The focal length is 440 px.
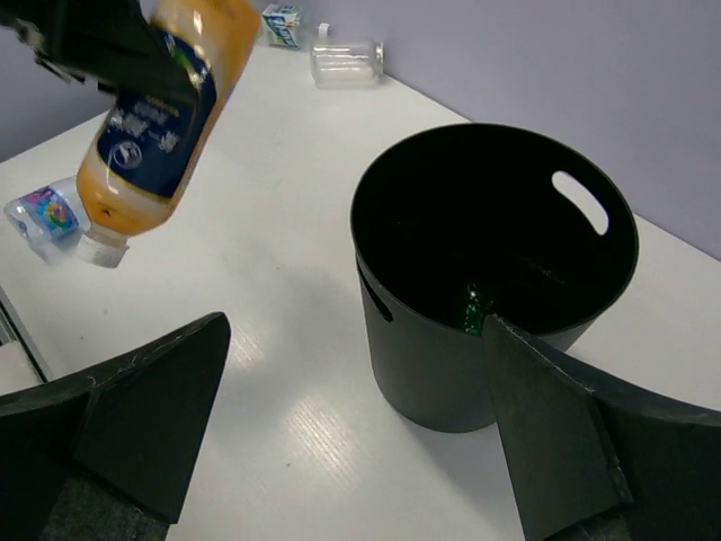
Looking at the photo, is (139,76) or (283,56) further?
(283,56)

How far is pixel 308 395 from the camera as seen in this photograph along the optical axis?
49.1 centimetres

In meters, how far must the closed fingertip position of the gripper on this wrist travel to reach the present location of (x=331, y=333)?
0.390

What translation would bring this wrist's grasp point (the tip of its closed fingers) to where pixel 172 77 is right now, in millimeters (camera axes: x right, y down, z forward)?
(-121, -141, 132)

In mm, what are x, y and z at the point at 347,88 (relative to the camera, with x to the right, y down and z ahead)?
(-42, -328, 809)

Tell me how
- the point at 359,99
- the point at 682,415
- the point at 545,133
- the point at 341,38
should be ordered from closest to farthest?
the point at 682,415, the point at 545,133, the point at 359,99, the point at 341,38

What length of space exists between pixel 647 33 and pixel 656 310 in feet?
1.049

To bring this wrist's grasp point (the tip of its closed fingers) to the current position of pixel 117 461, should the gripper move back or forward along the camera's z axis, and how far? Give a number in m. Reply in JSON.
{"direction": "back", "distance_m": 0.062}

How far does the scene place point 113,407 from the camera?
8.5cm

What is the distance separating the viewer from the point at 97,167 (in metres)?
0.291

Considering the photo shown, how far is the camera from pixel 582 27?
531 millimetres

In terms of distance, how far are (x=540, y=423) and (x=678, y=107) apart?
0.563m

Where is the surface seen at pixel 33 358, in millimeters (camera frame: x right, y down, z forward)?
(-405, 110, 524)

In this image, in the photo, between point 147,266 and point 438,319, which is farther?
point 147,266

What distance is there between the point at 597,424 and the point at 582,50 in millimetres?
604

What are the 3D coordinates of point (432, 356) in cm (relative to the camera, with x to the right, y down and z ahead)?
(4.2, 6.1, 30.3)

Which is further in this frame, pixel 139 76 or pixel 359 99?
pixel 359 99

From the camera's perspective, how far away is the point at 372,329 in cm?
36.9

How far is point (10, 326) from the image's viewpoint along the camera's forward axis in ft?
1.803

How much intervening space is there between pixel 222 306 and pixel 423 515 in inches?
13.13

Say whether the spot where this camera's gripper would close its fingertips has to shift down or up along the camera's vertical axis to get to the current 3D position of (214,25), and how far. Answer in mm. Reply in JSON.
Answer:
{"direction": "up", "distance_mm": 178}

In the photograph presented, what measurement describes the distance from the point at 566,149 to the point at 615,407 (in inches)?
12.39

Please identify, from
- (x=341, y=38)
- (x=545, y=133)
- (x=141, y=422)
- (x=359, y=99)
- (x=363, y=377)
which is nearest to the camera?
(x=141, y=422)

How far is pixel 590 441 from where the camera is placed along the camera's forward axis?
0.246 ft

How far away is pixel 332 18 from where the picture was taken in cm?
84.6

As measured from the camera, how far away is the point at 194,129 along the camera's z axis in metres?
0.298

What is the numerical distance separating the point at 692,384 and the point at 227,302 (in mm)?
550
